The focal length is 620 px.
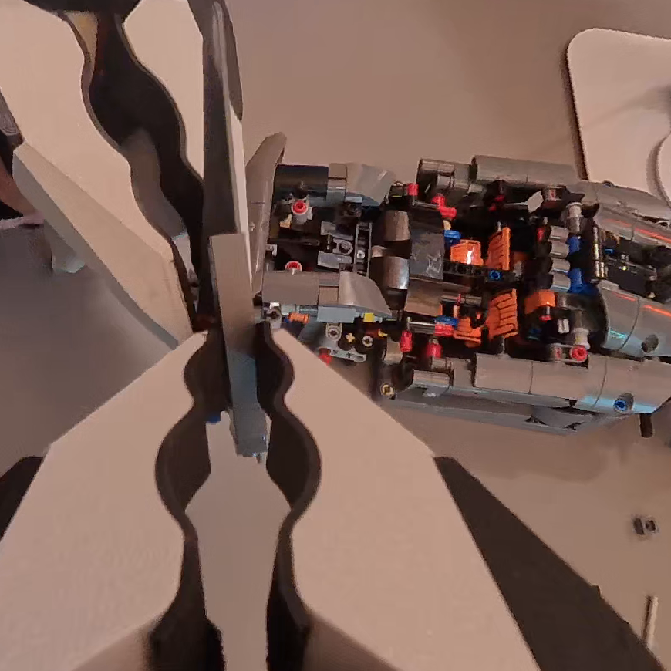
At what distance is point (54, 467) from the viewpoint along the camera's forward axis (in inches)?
3.33

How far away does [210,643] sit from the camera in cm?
23.8

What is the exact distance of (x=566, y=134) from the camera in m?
0.41

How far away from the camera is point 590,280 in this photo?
0.939 feet

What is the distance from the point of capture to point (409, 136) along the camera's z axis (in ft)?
1.24

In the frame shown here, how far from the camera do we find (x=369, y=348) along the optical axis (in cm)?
28.5

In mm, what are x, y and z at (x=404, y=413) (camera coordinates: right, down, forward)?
(30, 41, 307)

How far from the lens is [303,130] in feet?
1.18

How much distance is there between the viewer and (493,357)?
28.1 cm

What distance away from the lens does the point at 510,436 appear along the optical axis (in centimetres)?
32.0
